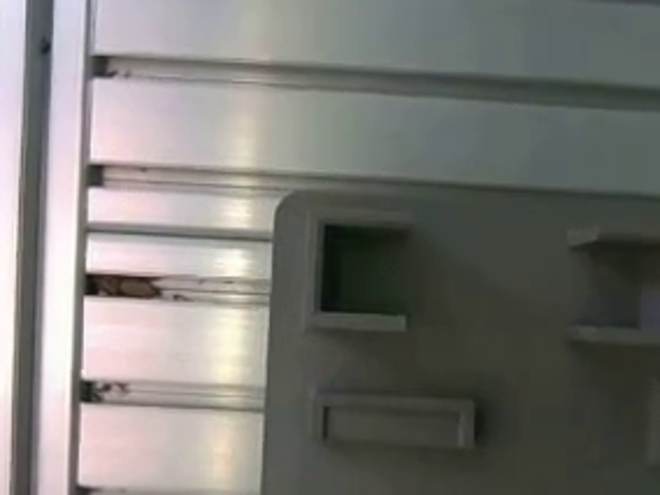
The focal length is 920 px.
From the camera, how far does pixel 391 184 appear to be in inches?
13.48

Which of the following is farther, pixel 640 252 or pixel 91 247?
pixel 91 247

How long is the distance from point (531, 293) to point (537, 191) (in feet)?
0.127

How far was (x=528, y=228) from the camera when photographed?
33.3 centimetres

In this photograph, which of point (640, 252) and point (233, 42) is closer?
point (640, 252)

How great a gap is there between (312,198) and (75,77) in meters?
0.097

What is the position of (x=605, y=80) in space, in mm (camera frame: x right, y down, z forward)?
(102, -61, 342)

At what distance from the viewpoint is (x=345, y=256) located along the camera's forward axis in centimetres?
33.4

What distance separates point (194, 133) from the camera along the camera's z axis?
0.345 m

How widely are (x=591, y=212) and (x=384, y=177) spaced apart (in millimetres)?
77

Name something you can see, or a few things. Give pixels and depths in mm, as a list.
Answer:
- slatted table (521, 33): 343 mm
- grey fixture (568, 449): 330 mm

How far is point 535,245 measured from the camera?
1.093 ft

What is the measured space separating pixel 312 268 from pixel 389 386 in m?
0.061

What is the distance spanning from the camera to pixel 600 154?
0.340 meters

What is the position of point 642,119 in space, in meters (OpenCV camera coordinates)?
(0.116, -0.047, 0.341)

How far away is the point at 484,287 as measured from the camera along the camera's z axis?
0.333 m

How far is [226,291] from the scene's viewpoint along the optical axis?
34.3cm
